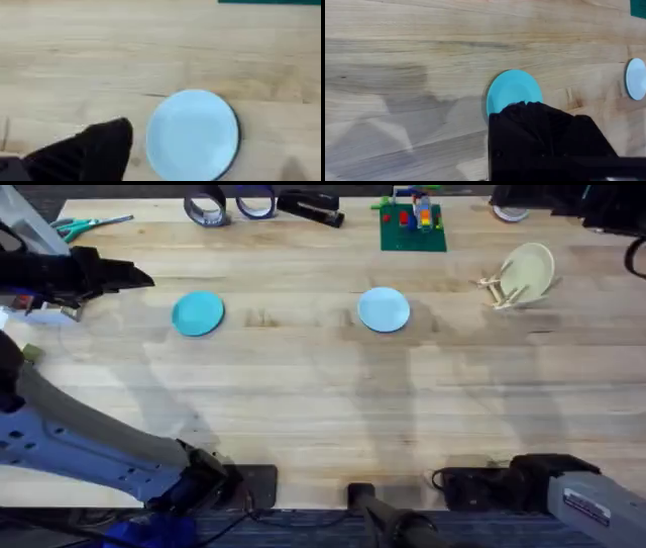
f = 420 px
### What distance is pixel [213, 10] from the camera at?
53.3 cm.

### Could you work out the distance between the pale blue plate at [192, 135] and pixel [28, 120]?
24.0 cm.

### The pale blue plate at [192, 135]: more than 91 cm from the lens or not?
Nope.

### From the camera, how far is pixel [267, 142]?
46.0 cm.

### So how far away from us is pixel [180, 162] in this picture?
48.8 cm.

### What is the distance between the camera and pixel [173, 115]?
50.9 cm.

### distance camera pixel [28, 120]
60.1 cm.

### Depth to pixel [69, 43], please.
61.0 cm.

